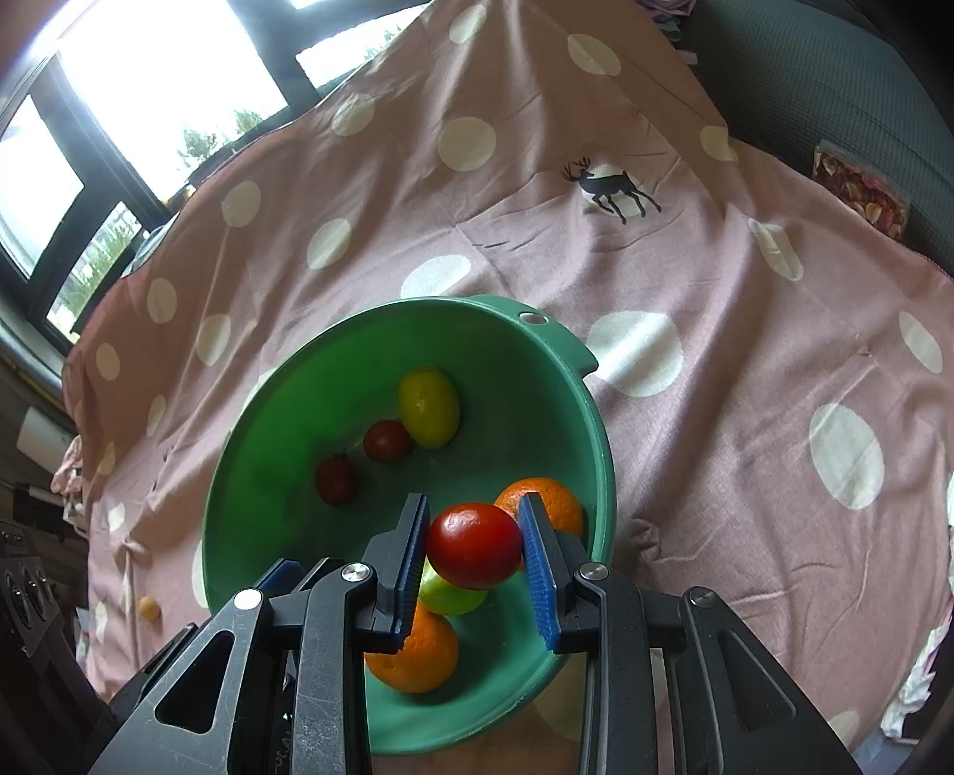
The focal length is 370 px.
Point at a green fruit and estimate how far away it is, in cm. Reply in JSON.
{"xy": [429, 407], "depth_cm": 20.2}
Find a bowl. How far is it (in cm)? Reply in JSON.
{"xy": [514, 367], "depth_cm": 16.9}
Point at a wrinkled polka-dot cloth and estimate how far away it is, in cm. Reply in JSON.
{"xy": [773, 391], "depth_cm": 17.1}
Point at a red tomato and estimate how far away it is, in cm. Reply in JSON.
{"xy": [475, 542], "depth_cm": 10.1}
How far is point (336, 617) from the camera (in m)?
0.062
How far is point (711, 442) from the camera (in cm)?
17.0
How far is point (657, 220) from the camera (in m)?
0.275
